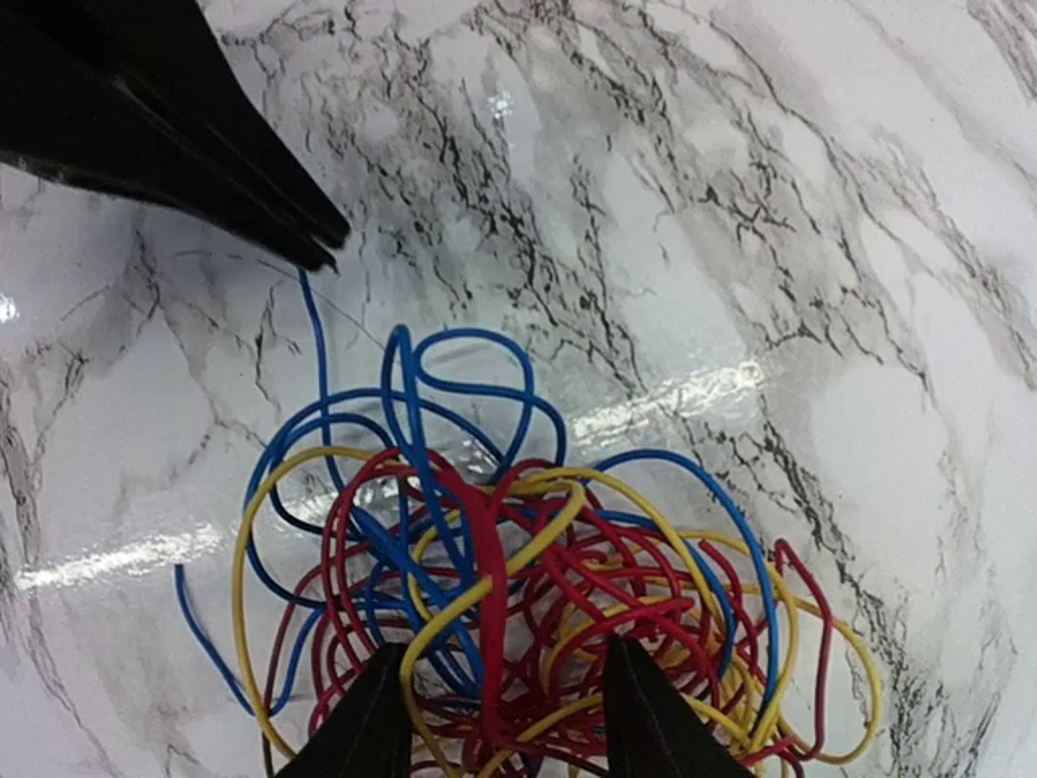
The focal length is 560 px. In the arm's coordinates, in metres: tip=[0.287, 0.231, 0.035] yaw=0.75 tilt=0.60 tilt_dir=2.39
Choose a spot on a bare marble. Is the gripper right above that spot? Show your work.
Bare marble: pixel (747, 218)
Where the gripper would land: (515, 632)
Gap right in the picture ≈ 0.061 m
Gap up in the picture ≈ 0.098 m
Picture right, in the arm's axes = (cos(yaw), sin(yaw)) = (cos(0.75), sin(0.75)) = (0.732, 0.682)
Picture up, in the arm's axes = (-sin(yaw), cos(yaw)) = (-0.682, 0.732)
Move = gap right × picture right + gap up × picture up = 0.061 × (0.732, 0.682) + 0.098 × (-0.682, 0.732) = (-0.022, 0.113) m
New position = tip + move = (0.287, 0.231) + (-0.022, 0.113) = (0.265, 0.344) m
Distance to move = √((-0.022)² + 0.113²) = 0.115 m
Lined up (within 0.02 m)? 0.115 ≥ 0.02, so no
